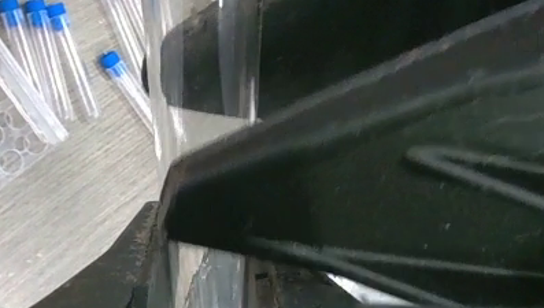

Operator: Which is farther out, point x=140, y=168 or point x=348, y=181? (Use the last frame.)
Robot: Point x=140, y=168.
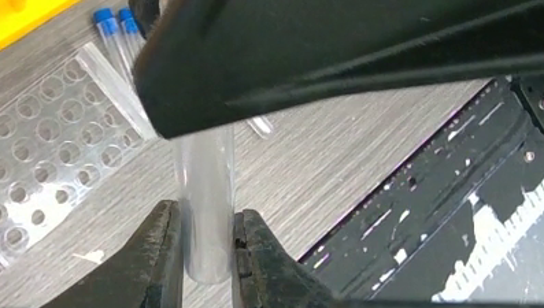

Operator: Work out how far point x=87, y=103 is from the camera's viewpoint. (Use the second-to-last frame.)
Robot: About 401 millimeters.
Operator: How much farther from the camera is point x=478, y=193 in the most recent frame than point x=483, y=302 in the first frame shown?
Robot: 457 millimeters.
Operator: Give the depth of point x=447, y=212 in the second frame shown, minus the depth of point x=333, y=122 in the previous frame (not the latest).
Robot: 460 millimeters.
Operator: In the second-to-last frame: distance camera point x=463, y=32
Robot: About 82 millimeters.
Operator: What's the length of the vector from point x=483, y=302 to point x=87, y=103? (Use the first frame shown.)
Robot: About 348 millimeters.
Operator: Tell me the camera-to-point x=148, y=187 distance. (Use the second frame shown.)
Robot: About 413 millimeters.
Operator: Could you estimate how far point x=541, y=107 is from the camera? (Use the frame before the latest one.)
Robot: About 79 millimeters.
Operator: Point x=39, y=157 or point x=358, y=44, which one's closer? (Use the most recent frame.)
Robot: Point x=358, y=44.
